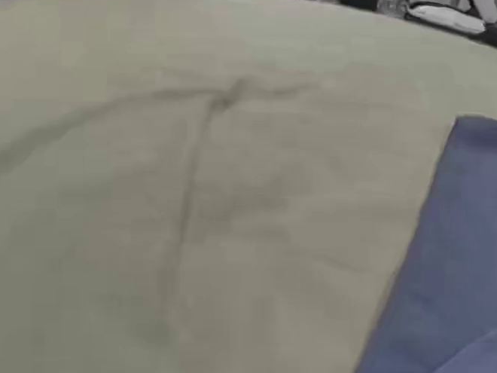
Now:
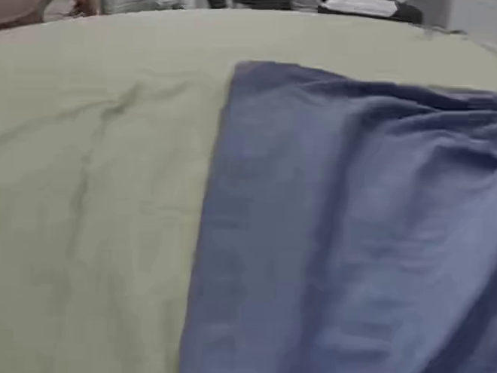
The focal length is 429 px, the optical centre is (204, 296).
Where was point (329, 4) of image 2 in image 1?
[417, 11]
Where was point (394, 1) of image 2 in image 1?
[482, 21]
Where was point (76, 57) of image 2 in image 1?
[173, 31]
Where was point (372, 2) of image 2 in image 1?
[461, 18]
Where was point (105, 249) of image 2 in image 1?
[227, 303]
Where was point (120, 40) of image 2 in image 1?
[221, 19]
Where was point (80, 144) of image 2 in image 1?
[188, 144]
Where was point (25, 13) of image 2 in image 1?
out of view
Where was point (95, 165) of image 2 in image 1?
[207, 177]
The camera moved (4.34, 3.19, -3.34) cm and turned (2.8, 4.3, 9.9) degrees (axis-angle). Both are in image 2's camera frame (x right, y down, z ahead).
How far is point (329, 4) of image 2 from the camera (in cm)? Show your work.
Match in image 1: (417, 11)
Lens distortion: too large to triangulate
Depth ≈ 234.7 cm
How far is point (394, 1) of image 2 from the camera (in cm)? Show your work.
Match in image 1: (482, 21)
Lens distortion: too large to triangulate
Depth ≈ 224.7 cm
